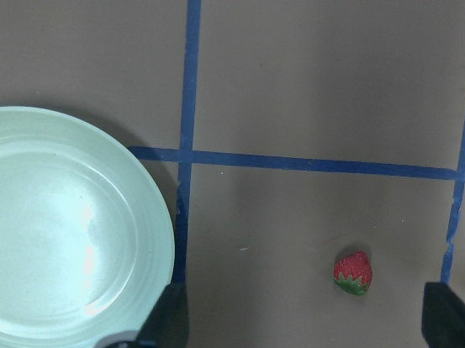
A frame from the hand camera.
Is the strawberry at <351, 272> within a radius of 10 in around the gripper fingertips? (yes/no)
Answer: Yes
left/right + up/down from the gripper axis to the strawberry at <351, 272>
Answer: 1.8 in right, 2.1 in down
